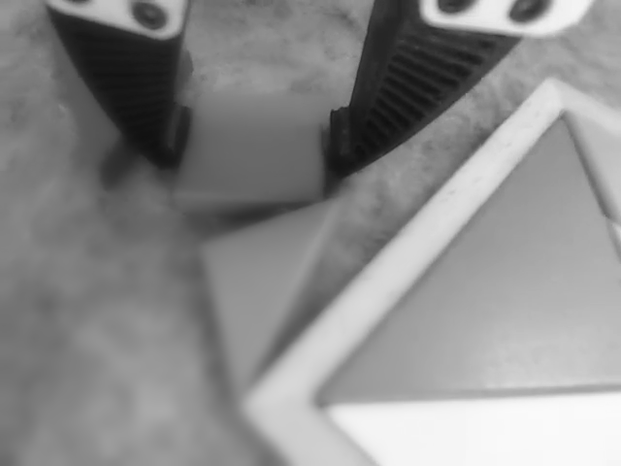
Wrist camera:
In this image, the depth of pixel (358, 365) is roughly 8 centimetres.
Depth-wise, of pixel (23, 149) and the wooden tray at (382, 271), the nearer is the wooden tray at (382, 271).
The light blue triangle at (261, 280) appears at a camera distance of 9 centimetres.
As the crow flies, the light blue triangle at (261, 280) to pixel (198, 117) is 5 centimetres.
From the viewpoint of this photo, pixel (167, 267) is 10 centimetres away.
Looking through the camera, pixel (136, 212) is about 11 centimetres away.
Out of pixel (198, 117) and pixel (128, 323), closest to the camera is pixel (128, 323).
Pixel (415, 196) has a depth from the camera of 11 centimetres.
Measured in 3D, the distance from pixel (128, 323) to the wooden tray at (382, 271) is 5 centimetres.
